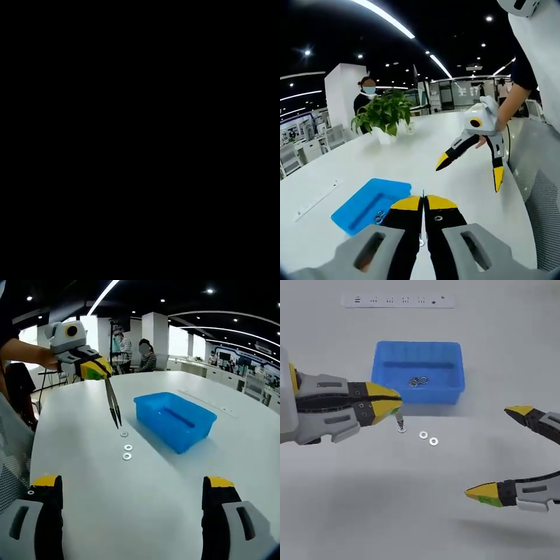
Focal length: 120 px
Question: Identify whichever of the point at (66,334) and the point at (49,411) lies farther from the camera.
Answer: point at (49,411)

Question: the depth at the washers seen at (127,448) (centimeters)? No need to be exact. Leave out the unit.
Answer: 22

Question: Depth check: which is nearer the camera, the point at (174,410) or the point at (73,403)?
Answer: point at (174,410)

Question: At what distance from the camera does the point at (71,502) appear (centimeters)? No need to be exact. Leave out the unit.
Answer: 12

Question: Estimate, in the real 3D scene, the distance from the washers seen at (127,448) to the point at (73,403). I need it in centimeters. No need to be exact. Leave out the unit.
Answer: 30

